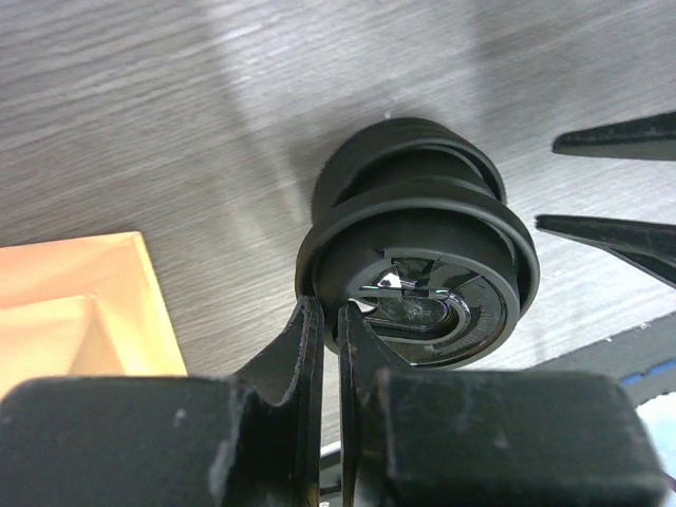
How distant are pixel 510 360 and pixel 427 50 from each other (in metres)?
0.222

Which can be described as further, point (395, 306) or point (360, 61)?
point (360, 61)

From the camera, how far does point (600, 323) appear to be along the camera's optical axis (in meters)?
0.300

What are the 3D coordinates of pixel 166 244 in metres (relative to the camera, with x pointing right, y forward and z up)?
(-0.084, 0.200, 0.005)

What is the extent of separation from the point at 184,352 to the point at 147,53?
0.507ft

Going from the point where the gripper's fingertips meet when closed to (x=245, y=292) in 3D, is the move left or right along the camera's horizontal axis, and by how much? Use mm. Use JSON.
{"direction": "left", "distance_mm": 47}

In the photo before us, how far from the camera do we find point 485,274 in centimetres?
12.8

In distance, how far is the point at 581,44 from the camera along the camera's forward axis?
192 mm

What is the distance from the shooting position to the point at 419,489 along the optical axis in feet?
0.096

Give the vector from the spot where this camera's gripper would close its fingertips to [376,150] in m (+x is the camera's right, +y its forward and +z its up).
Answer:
(0.019, 0.018, 0.061)

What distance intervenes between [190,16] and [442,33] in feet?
0.338

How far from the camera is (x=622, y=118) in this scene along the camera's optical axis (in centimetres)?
21.7

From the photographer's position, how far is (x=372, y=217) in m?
0.134

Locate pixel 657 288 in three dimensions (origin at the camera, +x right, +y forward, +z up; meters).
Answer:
(0.228, 0.293, -0.024)

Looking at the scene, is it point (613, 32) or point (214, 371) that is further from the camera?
point (214, 371)

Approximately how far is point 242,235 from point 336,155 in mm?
61

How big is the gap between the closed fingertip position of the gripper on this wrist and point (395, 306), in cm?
2.4

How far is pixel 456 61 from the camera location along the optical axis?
18.5 cm

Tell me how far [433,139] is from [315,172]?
0.200 ft

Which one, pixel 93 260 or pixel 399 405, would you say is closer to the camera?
pixel 399 405

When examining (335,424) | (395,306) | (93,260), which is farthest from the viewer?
(335,424)

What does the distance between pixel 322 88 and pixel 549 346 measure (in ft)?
0.807

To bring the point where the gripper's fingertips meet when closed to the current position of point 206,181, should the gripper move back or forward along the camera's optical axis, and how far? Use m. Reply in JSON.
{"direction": "forward", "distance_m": 0.040}

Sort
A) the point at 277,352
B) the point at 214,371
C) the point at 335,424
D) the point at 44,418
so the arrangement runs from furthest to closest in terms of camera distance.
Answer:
the point at 335,424
the point at 214,371
the point at 277,352
the point at 44,418

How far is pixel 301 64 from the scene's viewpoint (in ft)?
0.566

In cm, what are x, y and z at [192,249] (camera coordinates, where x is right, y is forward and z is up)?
(-7.2, 20.5, 0.3)

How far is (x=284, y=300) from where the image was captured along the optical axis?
23.1cm
